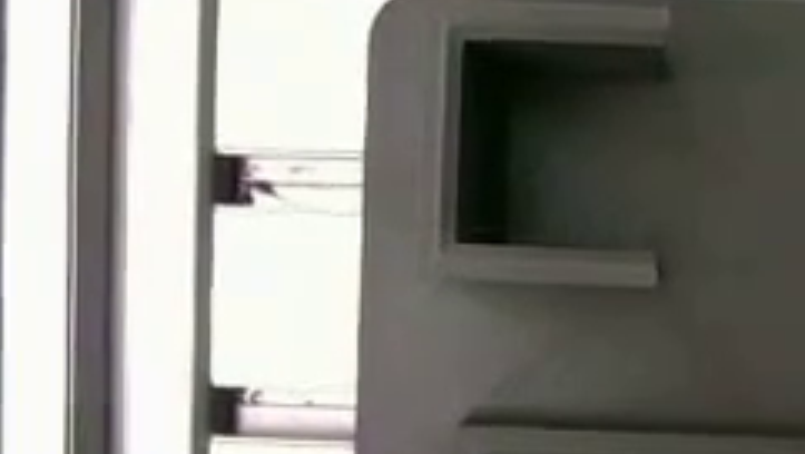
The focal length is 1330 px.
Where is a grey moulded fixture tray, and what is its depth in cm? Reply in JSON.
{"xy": [542, 95], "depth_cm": 21.9}
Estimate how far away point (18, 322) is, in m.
0.227
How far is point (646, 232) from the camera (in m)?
0.220
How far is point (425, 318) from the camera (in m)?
0.221
